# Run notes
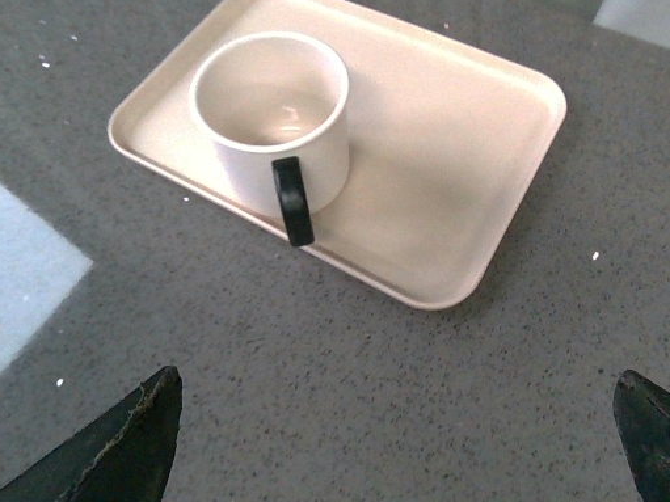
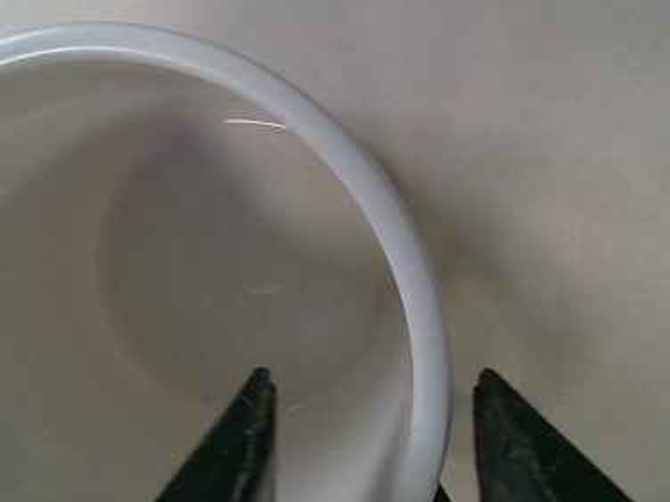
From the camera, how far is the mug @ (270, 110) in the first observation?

It's roughly 384 mm from the lens.

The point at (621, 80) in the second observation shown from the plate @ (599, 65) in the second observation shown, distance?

It comes to 6 mm.

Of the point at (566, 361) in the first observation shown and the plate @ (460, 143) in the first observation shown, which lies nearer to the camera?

The nearer one is the point at (566, 361) in the first observation shown.

